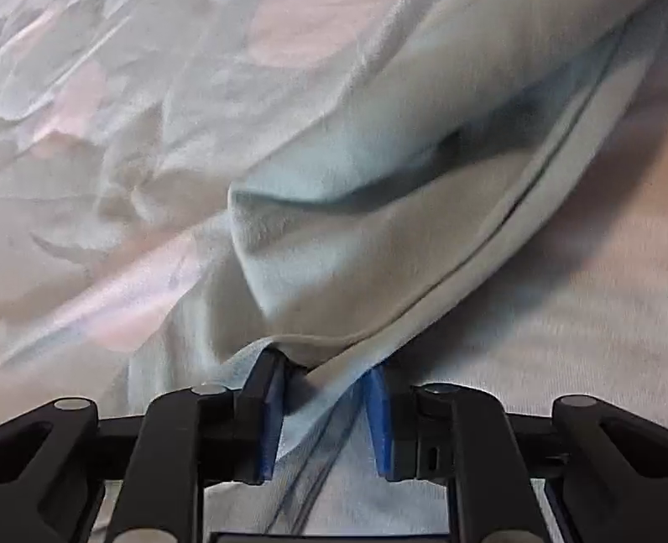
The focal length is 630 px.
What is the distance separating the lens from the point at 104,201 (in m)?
0.289

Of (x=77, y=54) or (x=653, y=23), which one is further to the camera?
(x=77, y=54)

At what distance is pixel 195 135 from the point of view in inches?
10.68

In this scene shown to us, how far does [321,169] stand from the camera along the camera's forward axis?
168 mm

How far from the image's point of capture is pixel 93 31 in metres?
0.397

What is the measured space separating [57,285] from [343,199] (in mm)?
174

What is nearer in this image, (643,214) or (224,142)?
(643,214)

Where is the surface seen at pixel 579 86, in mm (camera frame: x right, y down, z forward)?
(63, -46, 146)

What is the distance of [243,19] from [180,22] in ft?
0.189

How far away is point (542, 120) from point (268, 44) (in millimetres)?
158

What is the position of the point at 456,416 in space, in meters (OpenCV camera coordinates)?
(0.020, 0.024, 0.101)

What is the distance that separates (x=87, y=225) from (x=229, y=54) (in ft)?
0.354

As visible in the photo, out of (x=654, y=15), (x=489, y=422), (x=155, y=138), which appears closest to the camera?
(x=489, y=422)

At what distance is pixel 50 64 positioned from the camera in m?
0.419

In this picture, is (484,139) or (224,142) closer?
(484,139)

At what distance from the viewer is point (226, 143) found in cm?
25.7

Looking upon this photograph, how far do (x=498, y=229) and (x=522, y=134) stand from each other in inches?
1.04

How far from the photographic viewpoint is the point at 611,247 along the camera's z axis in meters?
0.149

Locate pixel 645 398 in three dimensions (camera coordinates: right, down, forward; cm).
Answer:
(7.3, 3.1, 13.2)

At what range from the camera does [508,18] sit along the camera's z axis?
135mm

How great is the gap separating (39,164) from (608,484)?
1.182 ft

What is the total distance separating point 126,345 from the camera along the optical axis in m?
0.236

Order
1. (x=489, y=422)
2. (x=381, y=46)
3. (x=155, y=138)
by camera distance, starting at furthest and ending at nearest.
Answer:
(x=155, y=138), (x=381, y=46), (x=489, y=422)
